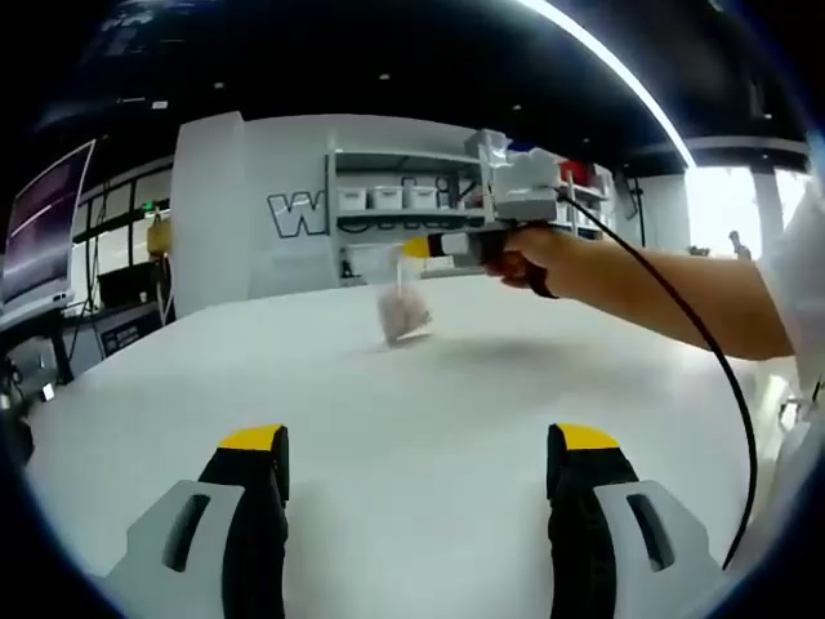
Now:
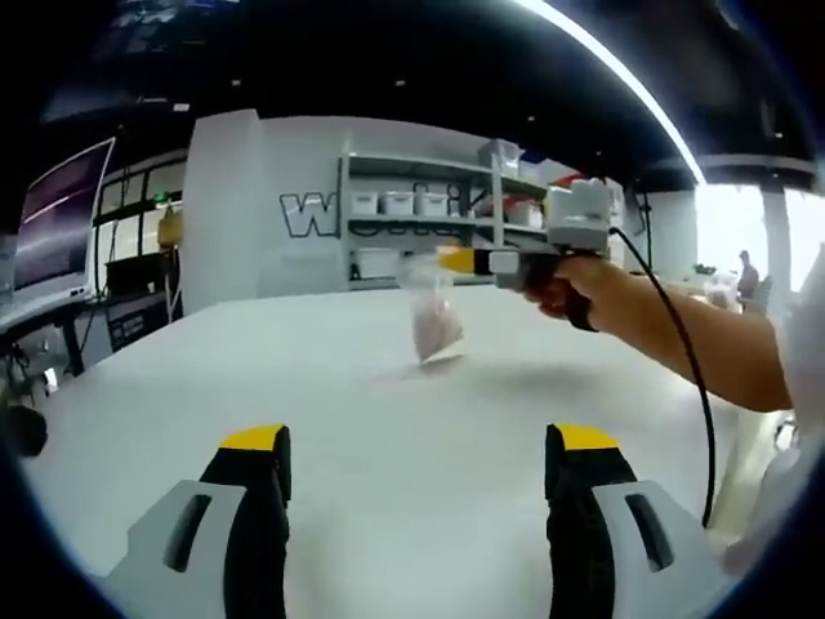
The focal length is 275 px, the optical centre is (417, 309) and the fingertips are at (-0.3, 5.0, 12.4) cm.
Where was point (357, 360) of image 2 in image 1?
[344, 351]
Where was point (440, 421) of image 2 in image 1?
[423, 405]
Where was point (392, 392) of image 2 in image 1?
[377, 379]
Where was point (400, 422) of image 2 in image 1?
[383, 410]
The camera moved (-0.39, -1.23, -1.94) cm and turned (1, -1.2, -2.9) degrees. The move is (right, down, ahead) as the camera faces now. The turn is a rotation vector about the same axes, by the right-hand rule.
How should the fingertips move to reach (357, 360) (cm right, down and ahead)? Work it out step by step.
In image 1: (344, 351)
Lens distortion: small
Without the rotation = (344, 351) rotated by (-1, 1.2, 2.9) degrees = (348, 352)
Parallax in x = 348 - 357 = -9 px, too small to triangulate
Estimated depth ≈ 34.7 cm
Right of the camera ≈ -7.7 cm
Down from the camera ≈ 6.6 cm
From the fingertips = (right, down, depth) - fingertips = (-7.7, 6.6, 34.7) - (-0.3, 5.0, 12.4) = (-7.4, 1.6, 22.3) cm
Between the fingers? no
